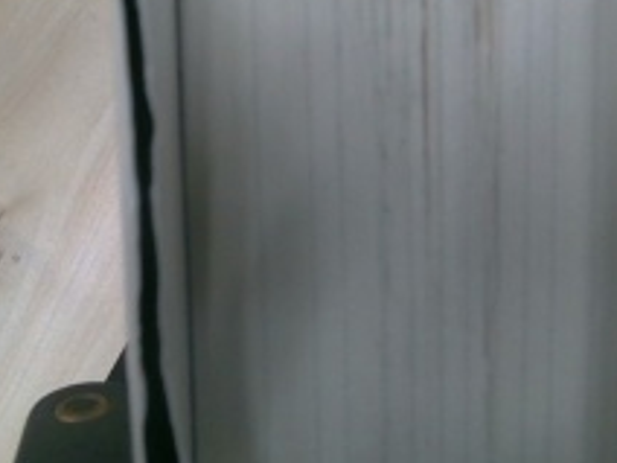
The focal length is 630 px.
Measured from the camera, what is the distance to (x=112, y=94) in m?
0.245

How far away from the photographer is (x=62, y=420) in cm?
7.2

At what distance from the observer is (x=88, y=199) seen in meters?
0.246

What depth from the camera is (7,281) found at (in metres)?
0.245

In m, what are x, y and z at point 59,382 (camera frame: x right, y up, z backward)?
(-0.099, -0.060, -0.246)

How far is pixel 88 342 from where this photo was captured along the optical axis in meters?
0.247

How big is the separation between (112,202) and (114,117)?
0.107ft

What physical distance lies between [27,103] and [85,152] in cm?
2.9

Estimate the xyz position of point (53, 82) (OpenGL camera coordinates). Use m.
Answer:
(-0.098, 0.057, -0.244)

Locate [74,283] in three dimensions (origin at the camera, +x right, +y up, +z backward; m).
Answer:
(-0.092, -0.021, -0.246)

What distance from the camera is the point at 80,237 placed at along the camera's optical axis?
0.806 ft

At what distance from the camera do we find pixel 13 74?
24.3 cm

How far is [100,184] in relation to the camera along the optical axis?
24.6 cm

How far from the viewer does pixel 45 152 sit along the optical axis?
245 mm
